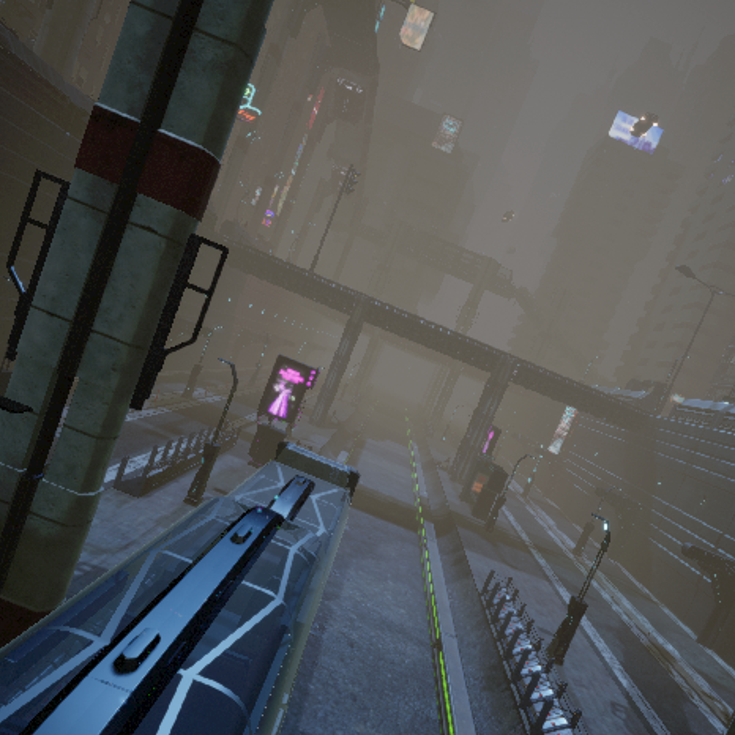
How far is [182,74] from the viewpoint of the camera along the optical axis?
9212mm

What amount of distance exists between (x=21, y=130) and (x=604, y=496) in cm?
3792

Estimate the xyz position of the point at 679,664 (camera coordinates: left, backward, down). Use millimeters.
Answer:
(-14461, -21528, 13837)

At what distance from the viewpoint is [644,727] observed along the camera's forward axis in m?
15.2

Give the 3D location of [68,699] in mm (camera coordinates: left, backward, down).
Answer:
(2072, -3434, 2322)

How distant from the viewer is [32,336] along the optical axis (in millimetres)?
9447

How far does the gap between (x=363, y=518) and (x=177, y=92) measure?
23.9 m

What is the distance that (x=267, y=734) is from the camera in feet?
24.3

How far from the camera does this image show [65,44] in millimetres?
28516

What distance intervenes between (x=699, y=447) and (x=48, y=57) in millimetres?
44669

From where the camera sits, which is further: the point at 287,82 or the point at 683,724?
the point at 287,82

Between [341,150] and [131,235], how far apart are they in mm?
73193

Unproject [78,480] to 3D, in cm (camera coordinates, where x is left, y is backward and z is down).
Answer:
(533, -948, 214)

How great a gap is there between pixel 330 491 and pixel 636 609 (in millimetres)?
24325

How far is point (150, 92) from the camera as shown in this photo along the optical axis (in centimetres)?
921

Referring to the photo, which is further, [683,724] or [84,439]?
[683,724]

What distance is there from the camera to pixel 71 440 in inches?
373

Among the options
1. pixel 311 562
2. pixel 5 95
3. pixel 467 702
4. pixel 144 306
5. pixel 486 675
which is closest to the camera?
pixel 144 306

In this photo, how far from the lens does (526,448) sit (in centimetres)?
6734

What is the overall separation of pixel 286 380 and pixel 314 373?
5.20 feet

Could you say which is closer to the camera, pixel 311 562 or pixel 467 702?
pixel 311 562

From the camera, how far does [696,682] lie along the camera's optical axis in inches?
805

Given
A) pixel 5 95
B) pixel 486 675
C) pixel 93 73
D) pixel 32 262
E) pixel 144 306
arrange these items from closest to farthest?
pixel 144 306, pixel 486 675, pixel 5 95, pixel 32 262, pixel 93 73
